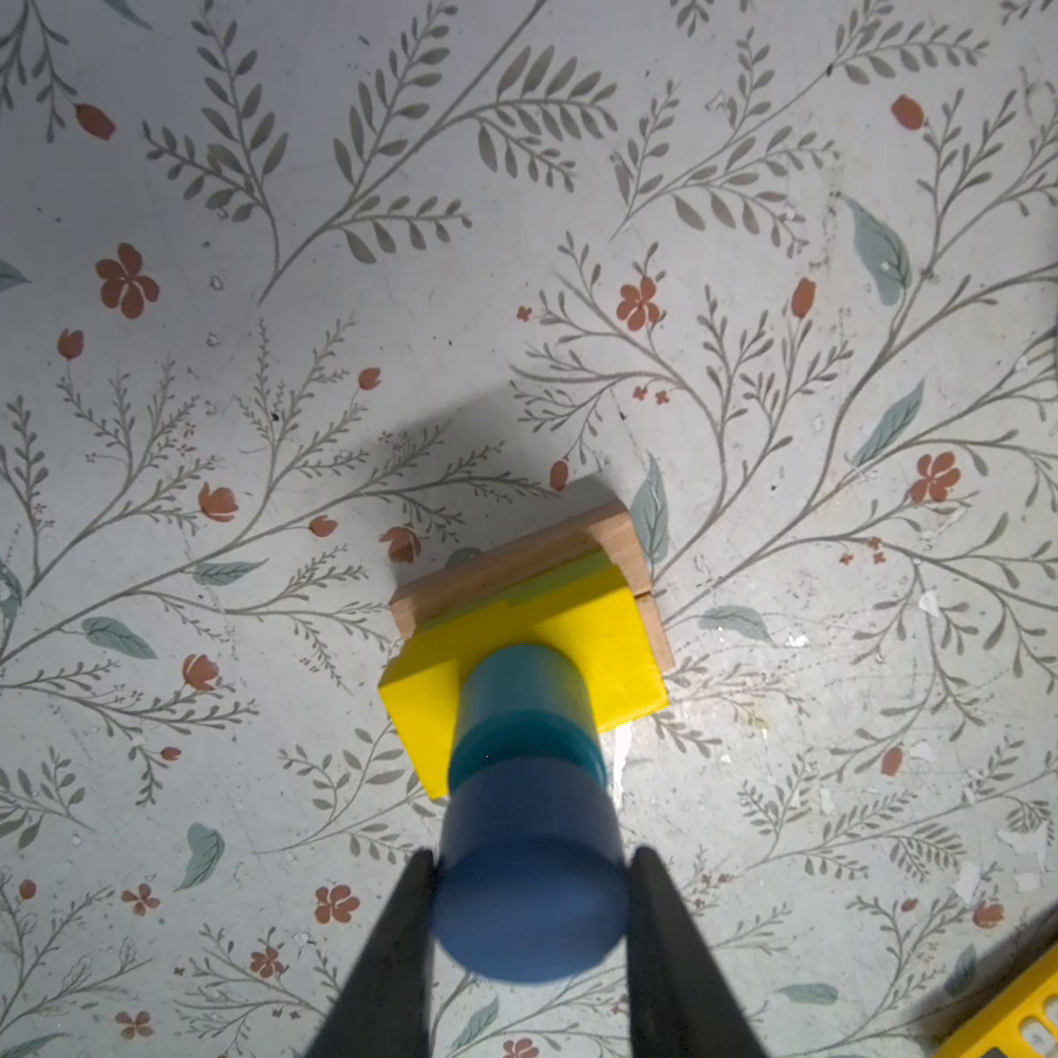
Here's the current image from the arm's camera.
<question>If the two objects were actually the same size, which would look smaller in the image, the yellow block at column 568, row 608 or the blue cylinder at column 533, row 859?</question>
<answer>The yellow block</answer>
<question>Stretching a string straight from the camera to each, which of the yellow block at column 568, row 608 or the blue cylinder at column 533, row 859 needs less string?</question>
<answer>The blue cylinder</answer>
